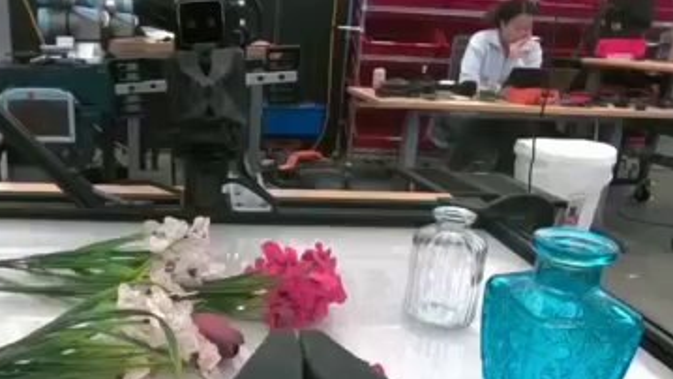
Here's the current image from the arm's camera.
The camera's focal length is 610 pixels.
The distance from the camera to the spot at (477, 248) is 50.7 cm.
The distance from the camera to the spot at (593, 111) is 328.8 cm.
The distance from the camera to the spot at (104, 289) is 51.0 cm.
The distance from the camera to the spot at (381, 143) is 394.3 cm.
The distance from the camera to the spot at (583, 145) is 305.0 cm.
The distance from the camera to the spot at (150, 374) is 38.7 cm.
